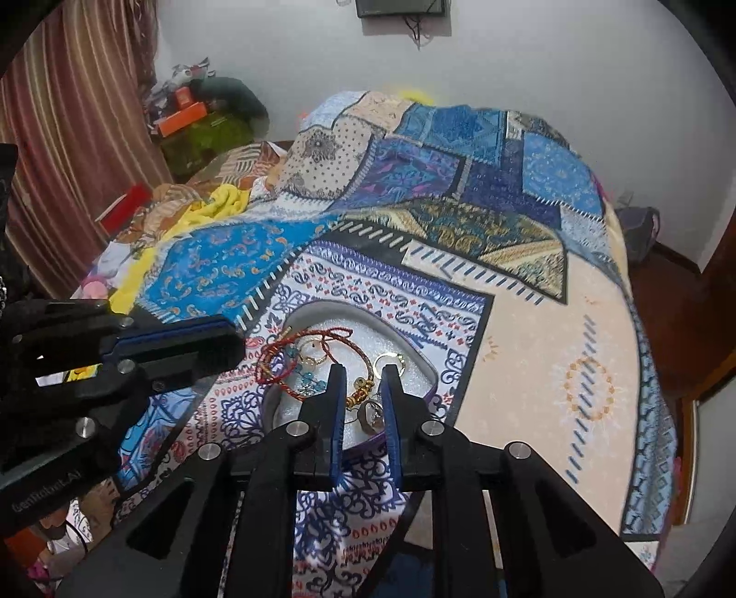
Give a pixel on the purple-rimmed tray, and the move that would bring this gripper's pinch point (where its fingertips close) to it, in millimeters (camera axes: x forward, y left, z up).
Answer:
(416, 354), offset (32, -33, 7)

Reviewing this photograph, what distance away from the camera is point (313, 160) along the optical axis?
0.526m

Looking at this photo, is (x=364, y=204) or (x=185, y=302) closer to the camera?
(x=185, y=302)

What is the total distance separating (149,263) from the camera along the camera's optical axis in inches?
16.58

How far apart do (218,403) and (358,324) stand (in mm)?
122

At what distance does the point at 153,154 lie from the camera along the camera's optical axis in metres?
1.276

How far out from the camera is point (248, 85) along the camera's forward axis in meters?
1.260

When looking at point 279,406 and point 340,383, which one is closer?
point 340,383

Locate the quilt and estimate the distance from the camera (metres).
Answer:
(552, 350), 0.185 metres

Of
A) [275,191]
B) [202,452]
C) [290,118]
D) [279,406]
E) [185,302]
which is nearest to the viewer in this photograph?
[202,452]

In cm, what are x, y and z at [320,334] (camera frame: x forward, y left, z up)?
(17.2, 2.3, -1.8)

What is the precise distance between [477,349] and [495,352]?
0.047 ft

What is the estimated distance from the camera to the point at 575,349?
18.2cm

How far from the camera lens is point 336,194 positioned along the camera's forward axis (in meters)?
0.497

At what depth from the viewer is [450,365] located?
188mm

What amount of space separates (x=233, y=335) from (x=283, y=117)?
177.7 cm

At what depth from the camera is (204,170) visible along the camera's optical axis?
3.348 feet

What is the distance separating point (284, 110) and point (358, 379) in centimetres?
175.1

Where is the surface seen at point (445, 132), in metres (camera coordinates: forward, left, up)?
(0.564, -0.206, 0.408)
